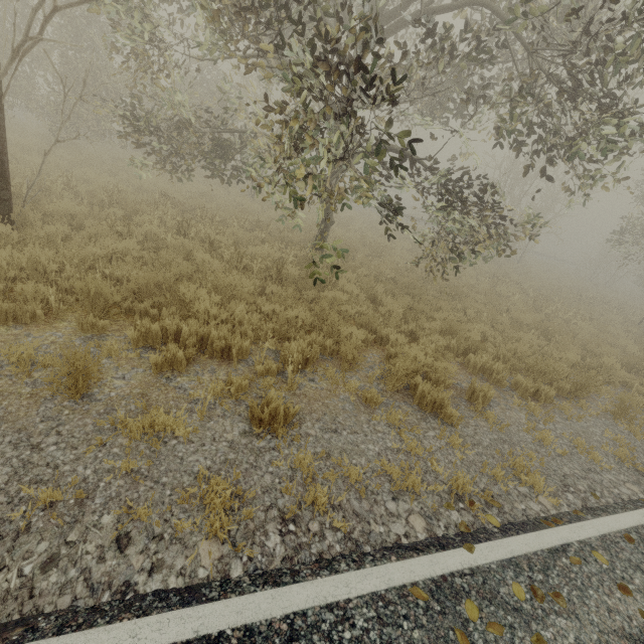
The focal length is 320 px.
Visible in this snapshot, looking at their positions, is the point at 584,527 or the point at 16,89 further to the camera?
the point at 16,89

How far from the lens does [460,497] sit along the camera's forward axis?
12.2ft

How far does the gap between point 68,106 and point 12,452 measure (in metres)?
18.0

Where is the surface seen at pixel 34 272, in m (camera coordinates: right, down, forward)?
(-4.67, -0.81, 5.23)

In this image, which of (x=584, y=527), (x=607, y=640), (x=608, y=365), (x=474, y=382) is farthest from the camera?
(x=608, y=365)

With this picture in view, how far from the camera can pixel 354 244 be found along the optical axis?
14.0 meters

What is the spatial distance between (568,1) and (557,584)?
23.7 ft

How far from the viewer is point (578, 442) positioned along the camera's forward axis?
543 cm

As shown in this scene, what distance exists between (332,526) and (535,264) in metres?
33.5

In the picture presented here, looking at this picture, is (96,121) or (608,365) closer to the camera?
(608,365)

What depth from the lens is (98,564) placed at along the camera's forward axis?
2.27 metres

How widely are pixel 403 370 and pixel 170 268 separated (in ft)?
16.4

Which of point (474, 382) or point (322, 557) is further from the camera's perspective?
point (474, 382)

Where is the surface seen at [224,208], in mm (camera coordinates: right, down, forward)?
(-3923, -4573, 13008)

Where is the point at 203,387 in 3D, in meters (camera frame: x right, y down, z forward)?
(-1.51, 0.84, 4.11)

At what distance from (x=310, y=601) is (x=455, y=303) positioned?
9501 millimetres

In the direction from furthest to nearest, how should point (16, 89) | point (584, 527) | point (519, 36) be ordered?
point (16, 89)
point (519, 36)
point (584, 527)

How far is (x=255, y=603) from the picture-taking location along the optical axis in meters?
2.22

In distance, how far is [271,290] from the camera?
7102 millimetres

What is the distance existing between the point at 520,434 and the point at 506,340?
396 centimetres

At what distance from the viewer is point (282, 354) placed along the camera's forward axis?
15.9ft

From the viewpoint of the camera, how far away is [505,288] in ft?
45.0

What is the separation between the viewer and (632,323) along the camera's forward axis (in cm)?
1588
